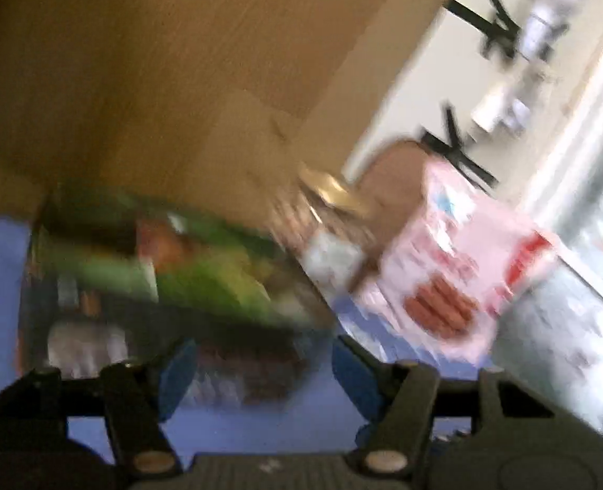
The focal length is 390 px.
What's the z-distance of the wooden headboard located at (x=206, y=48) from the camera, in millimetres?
About 311 millimetres from the camera.
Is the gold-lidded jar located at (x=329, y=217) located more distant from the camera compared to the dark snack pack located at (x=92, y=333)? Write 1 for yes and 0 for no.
1
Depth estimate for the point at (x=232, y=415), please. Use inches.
The camera is 9.9 inches from the point at (x=232, y=415).
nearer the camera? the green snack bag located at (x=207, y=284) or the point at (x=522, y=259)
Should be the green snack bag located at (x=207, y=284).
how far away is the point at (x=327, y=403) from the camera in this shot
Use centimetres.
Its depth is about 31.8 centimetres.
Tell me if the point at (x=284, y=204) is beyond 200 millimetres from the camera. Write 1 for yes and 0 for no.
1
